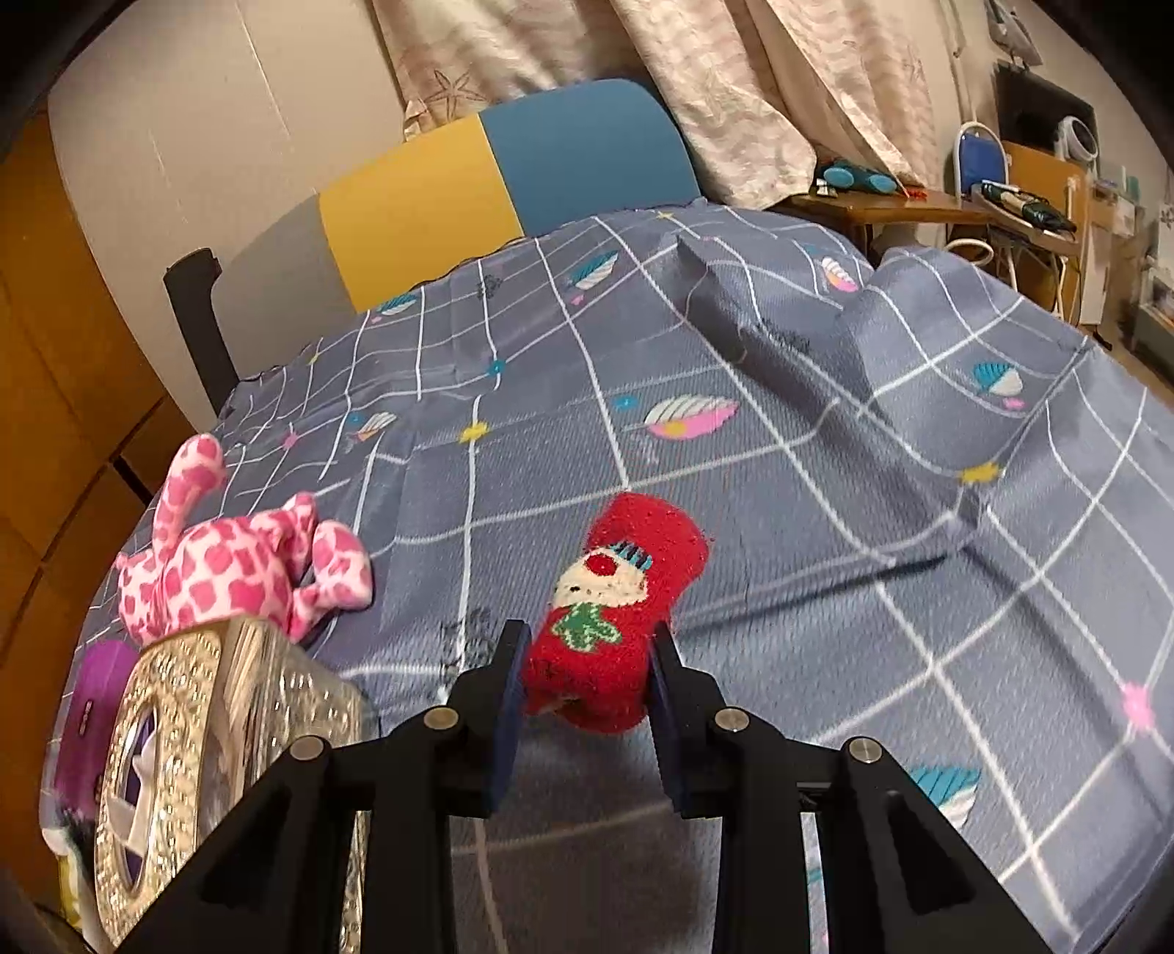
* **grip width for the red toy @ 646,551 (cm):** 2.8
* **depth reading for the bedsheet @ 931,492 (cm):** 19.1
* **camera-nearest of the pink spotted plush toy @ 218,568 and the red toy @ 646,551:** red toy
